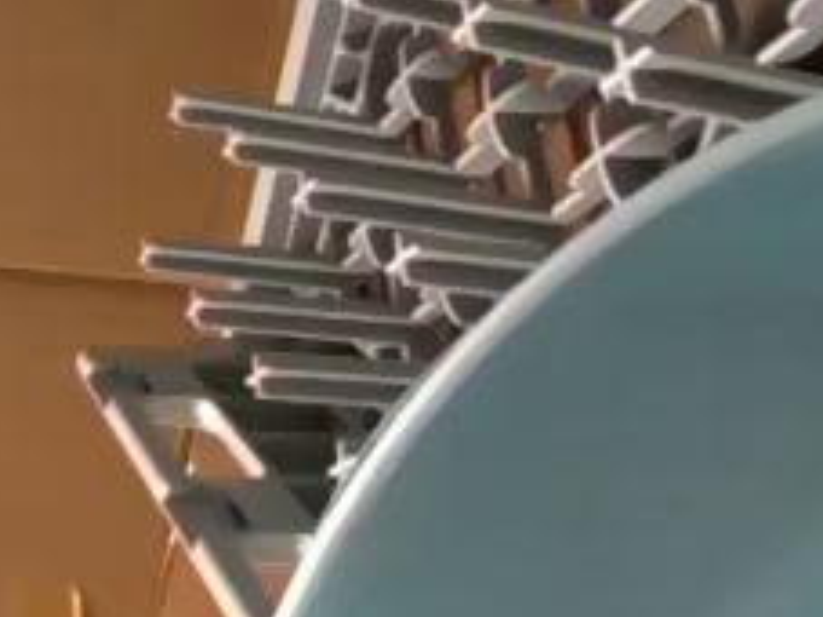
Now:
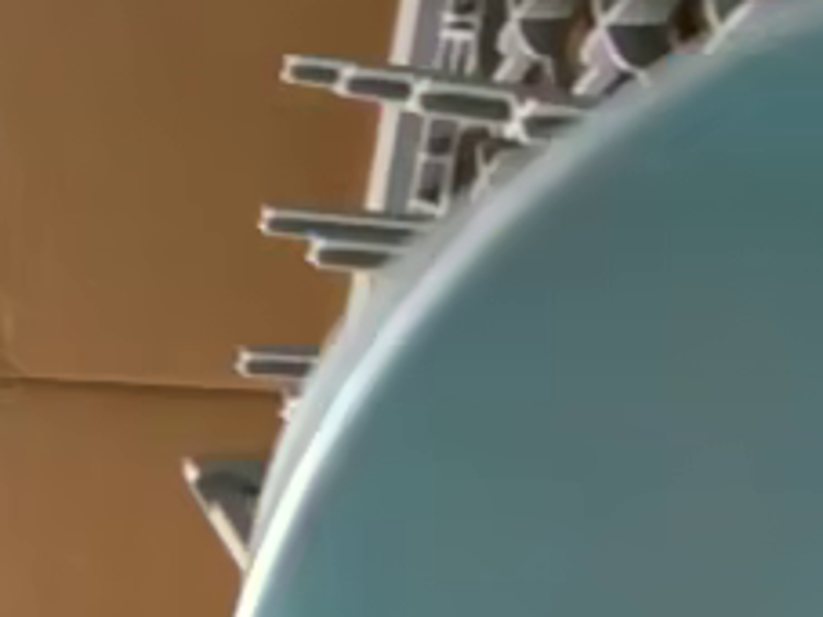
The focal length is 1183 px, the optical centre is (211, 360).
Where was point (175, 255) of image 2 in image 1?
[74, 138]
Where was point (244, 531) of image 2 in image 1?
[141, 431]
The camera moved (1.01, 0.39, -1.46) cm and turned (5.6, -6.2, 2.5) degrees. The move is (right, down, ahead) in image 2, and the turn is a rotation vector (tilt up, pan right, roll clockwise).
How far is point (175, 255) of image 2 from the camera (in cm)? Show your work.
In image 1: (74, 138)
Lens distortion: small
Without the rotation = (74, 138) rotated by (-5.6, 6.2, -2.5) degrees = (197, 260)
Shift in x = 197 - 175 = 22 px
Pixels from centre = 197 - 211 = -14 px
Depth = (focal length * move right - pixels from centre * move ahead) / shift = (1183 * 1.01 - (-14) * (-1.46)) / 22 = (1194.83 - 20.44) / 22 = 1174.39 / 22 = 53.4 cm
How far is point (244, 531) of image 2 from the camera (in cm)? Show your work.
In image 1: (141, 431)
Lens distortion: small
Without the rotation = (141, 431) rotated by (-5.6, 6.2, -2.5) degrees = (275, 548)
Shift in x = 275 - 244 = 31 px
Pixels from centre = 275 - 211 = 64 px
Depth = (focal length * move right - pixels from centre * move ahead) / shift = (1183 * 1.01 - 64 * (-1.46)) / 31 = (1194.83 - (-93.44)) / 31 = 1288.27 / 31 = 41.6 cm
